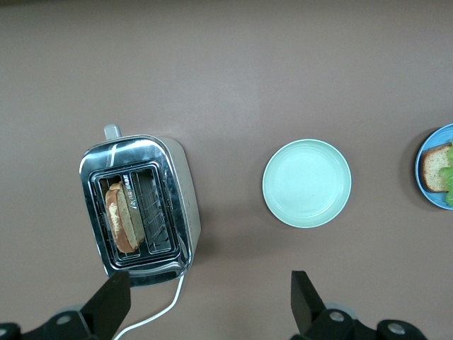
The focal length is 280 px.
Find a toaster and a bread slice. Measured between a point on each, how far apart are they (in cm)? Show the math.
Toaster: at (150, 164), depth ~ 43.3 cm
Bread slice: at (434, 159), depth ~ 60.1 cm
Difference in the image plane ~ 58.0 cm
Depth difference = 60.1 - 43.3 = 16.8 cm
Straight-line distance = sqrt(difference in the image plane**2 + depth difference**2) = sqrt(58.0**2 + 16.8**2) = 60.4 cm
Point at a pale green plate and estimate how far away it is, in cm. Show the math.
Pixel: (307, 173)
Edges: (262, 183), (350, 183)
Apparent size = 350 - 262 = 88 px
Real size ~ 19.6 cm
Depth = focal length * real size / apparent size = 280 * 19.6 / 88 = 62.4 cm
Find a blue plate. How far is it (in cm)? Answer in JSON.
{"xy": [442, 136], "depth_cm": 60.8}
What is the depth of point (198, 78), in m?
0.597
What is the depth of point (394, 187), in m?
0.631
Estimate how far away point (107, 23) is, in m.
0.581
